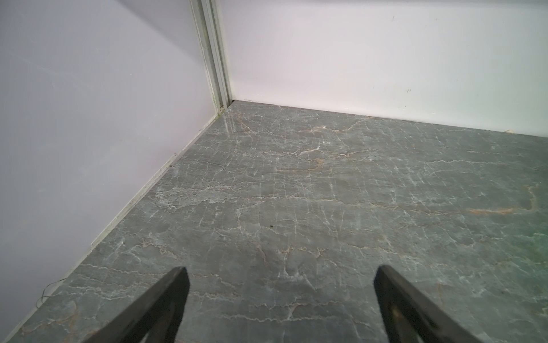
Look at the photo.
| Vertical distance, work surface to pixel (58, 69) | 14 centimeters |
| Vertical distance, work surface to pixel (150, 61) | 12 centimeters |
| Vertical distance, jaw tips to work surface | 10 centimeters |
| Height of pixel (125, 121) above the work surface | 7 centimeters |
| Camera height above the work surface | 20 centimeters |
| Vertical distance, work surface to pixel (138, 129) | 5 centimeters |
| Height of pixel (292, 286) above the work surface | 0 centimeters |
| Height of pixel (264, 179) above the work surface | 0 centimeters |
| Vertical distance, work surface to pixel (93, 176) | 3 centimeters |
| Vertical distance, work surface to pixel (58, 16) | 18 centimeters |
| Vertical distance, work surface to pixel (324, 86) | 4 centimeters |
